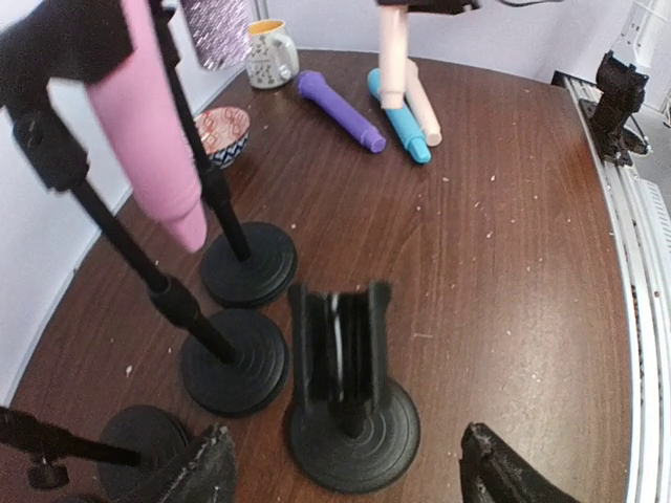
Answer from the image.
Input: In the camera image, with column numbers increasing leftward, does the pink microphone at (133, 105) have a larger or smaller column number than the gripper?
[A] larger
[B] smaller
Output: A
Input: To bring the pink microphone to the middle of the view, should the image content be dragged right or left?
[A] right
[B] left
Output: A
